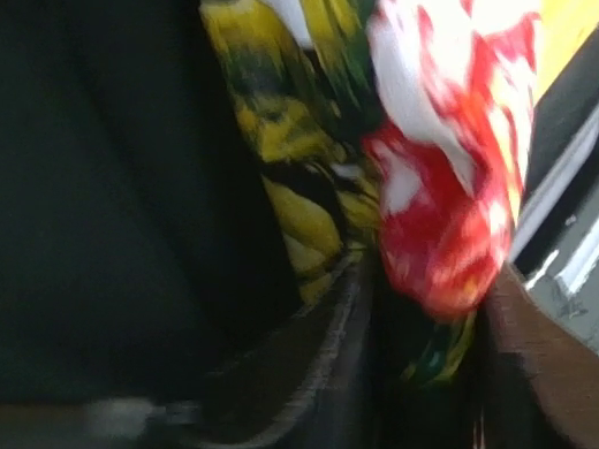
Please report how much more distance separates the camera from the spot at pixel (152, 223) than from the spot at pixel (386, 229).
a) 1.3 cm
b) 3.2 cm
c) 2.1 cm
b
Quick check: how far is the spot at pixel (475, 302) from the spot at pixel (386, 229)?
1.8 cm
I need the actual distance from the spot at pixel (577, 40) to the spot at pixel (544, 112), not the on-screen one.
a) 3.0 cm
b) 4.5 cm
a
Figure out whether the spot at pixel (475, 302) or the spot at pixel (577, 40) is nearer the camera.
a) the spot at pixel (475, 302)
b) the spot at pixel (577, 40)
a
Judging from the image, how far is the spot at pixel (44, 136) from the spot at pixel (598, 111)?
a) 2.3 cm
b) 9.2 cm
c) 18.4 cm
d) 4.6 cm
c
Tell me the distance from the camera to the spot at pixel (44, 136).
a) 13.9 cm
b) 9.8 cm
a
For this image, determine the depth of the spot at pixel (544, 112).
a) 13.5 cm
b) 23.8 cm
b
The spot at pixel (598, 111): less than 59 cm from camera?
a) Yes
b) No
a
